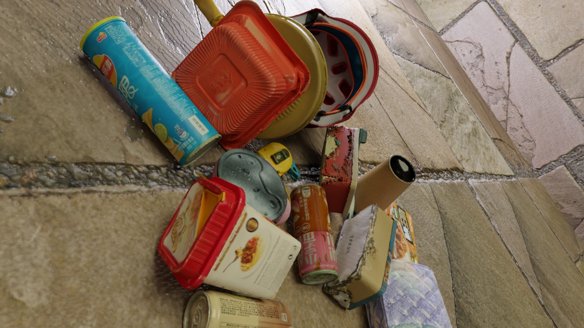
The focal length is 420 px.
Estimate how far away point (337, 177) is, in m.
0.721
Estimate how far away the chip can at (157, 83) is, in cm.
57.2
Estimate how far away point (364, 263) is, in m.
0.652
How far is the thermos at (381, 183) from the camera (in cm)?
79.4
